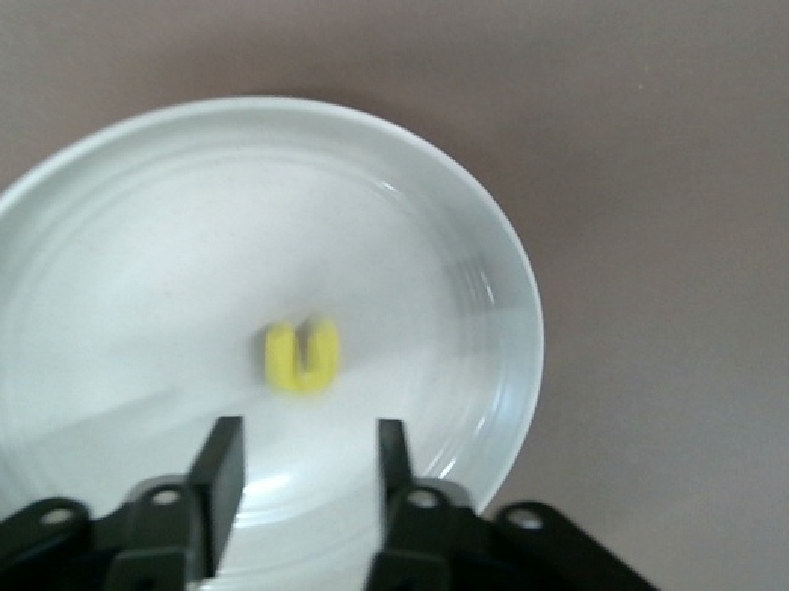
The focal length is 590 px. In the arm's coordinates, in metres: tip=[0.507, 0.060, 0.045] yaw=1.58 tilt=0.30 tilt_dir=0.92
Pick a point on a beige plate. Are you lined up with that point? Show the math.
Beige plate: pixel (92, 222)
Spot straight below the gripper: (289, 378)
Error right in the picture ≈ -0.055 m
Error up in the picture ≈ 0.062 m
Picture right, in the arm's axes = (cos(yaw), sin(yaw)) = (cos(1.58), sin(1.58)) = (-0.009, 1.000)
Picture up, in the arm's axes = (-sin(yaw), cos(yaw)) = (-1.000, -0.009)
Move = error right × picture right + error up × picture up = -0.055 × (-0.009, 1.000) + 0.062 × (-1.000, -0.009) = (-0.062, -0.056) m
Goal = tip + move = (0.507, 0.060) + (-0.062, -0.056) = (0.445, 0.004) m
Length of the move = √((-0.062)² + (-0.056)²) = 0.084 m
Lined up (within 0.02 m)? 0.084 ≥ 0.02, so no
